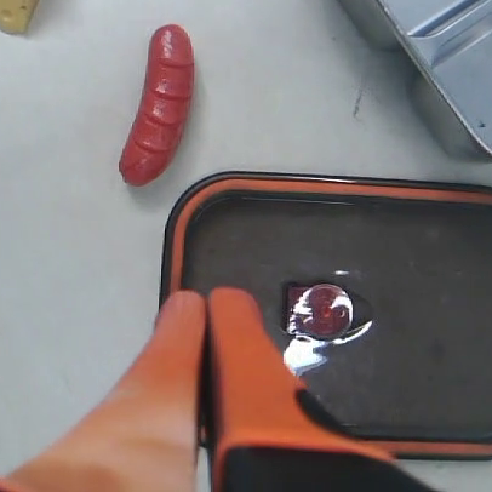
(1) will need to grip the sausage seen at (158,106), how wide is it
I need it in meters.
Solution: About 0.029 m, judging by the image.
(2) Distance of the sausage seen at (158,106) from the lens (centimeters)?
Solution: 33.1 cm or so.
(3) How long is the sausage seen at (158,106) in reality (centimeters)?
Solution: Approximately 9.3 cm.
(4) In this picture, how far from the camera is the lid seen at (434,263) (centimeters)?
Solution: The lid seen at (434,263) sits about 35.6 cm away.
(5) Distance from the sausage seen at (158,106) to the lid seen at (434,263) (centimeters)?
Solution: They're about 18.7 cm apart.
